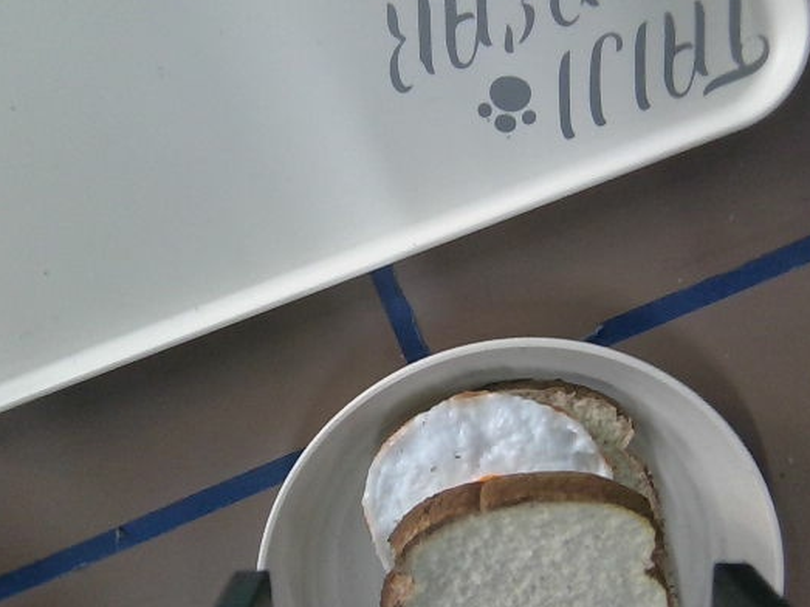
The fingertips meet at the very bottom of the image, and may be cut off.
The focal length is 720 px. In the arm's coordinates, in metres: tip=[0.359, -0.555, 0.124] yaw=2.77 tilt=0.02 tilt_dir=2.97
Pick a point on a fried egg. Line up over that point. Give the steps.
Fried egg: at (460, 446)
Going straight down, the gripper lands at: (462, 452)
Error right in the picture: about 0.000 m
Error up in the picture: about 0.002 m
Picture right, in the arm's axes = (cos(yaw), sin(yaw)) = (cos(2.77), sin(2.77)) = (-0.932, 0.363)
Picture up, in the arm's axes = (-sin(yaw), cos(yaw)) = (-0.363, -0.932)
Move = error right * picture right + error up * picture up = 0.000 * (-0.932, 0.363) + 0.002 * (-0.363, -0.932) = (-0.001, -0.002) m
Target = tip + move = (0.359, -0.555) + (-0.001, -0.002) = (0.358, -0.557) m
Distance to move = sqrt((-0.001)^2 + (-0.002)^2) = 0.002 m
Already lined up (within 0.02 m)? 0.002 < 0.02, so yes
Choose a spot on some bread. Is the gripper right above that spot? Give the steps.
Bread: at (531, 593)
Going straight down, the gripper lands at: (462, 452)
Error right in the picture: about 0.023 m
Error up in the picture: about -0.045 m
Picture right, in the arm's axes = (cos(yaw), sin(yaw)) = (cos(2.77), sin(2.77)) = (-0.932, 0.363)
Picture up, in the arm's axes = (-sin(yaw), cos(yaw)) = (-0.363, -0.932)
Move = error right * picture right + error up * picture up = 0.023 * (-0.932, 0.363) + (-0.045) * (-0.363, -0.932) = (-0.005, 0.050) m
Target = tip + move = (0.359, -0.555) + (-0.005, 0.050) = (0.354, -0.505) m
Distance to move = sqrt((-0.005)^2 + 0.050^2) = 0.050 m
Lined up (within 0.02 m)? 0.050 >= 0.02, so no
